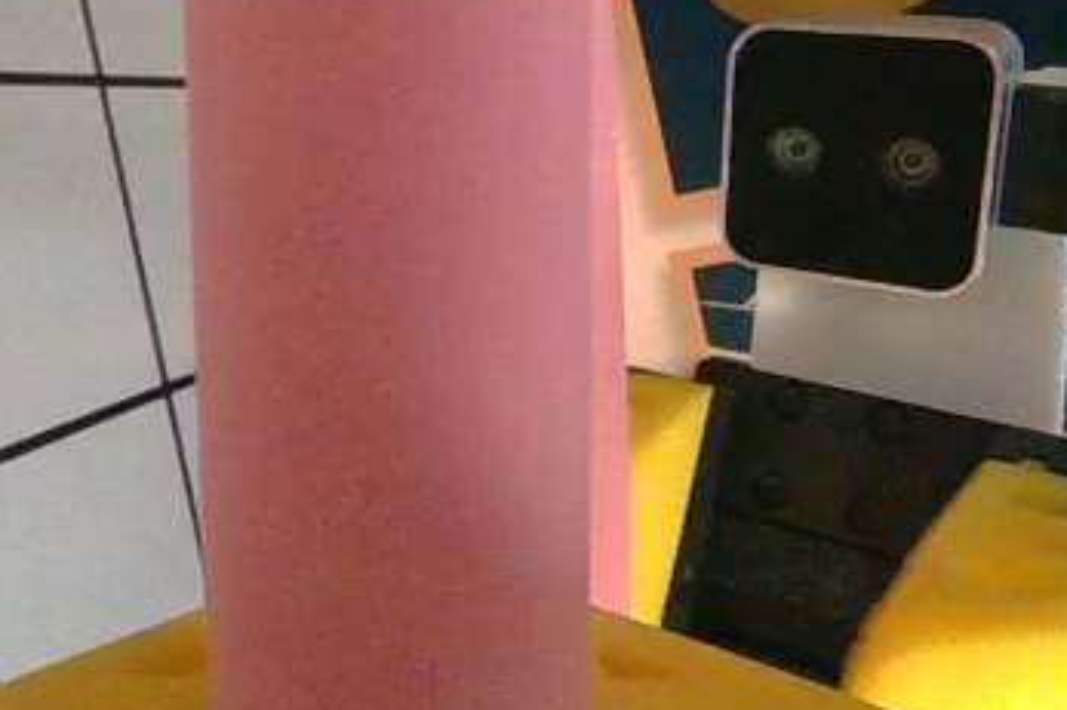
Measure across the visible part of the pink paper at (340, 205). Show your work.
Real size: about 1.8 cm
Edge pixels: (196, 208), (590, 202)
Apparent size = sqrt((590 - 196)^2 + (208 - 202)^2) = 394 px
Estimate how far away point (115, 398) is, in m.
0.363
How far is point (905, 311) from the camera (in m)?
0.204
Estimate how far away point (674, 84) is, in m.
0.682
